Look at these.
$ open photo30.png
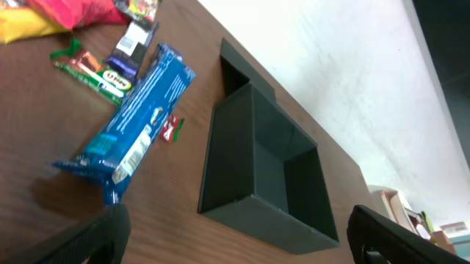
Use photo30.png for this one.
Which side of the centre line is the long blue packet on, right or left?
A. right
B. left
B
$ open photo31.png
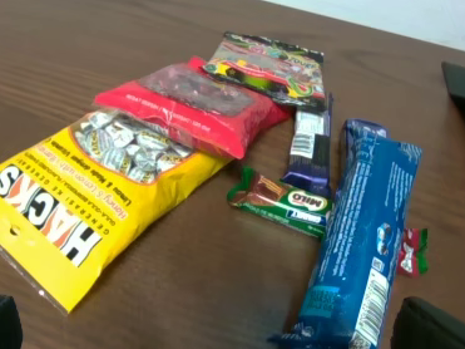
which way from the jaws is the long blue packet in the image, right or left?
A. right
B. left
A
